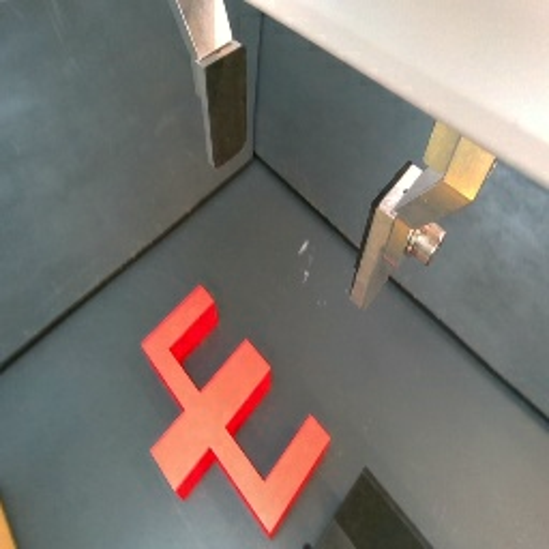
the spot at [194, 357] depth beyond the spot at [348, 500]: 7.4 centimeters
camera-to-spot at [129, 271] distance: 36.2 centimeters
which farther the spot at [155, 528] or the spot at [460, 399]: the spot at [460, 399]
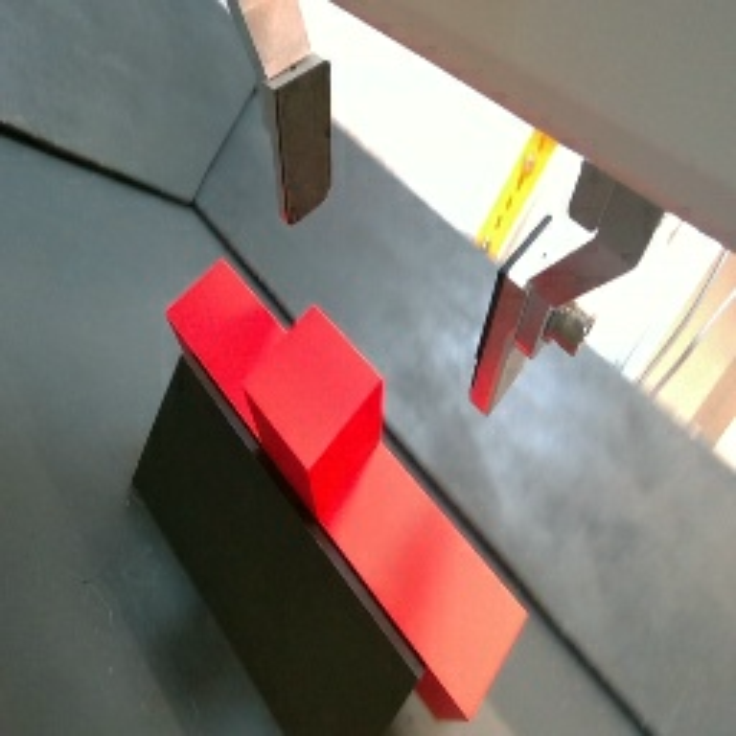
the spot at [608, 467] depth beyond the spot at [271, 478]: 22.1 centimeters
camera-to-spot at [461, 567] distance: 14.2 centimeters
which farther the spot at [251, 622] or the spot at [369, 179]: the spot at [369, 179]
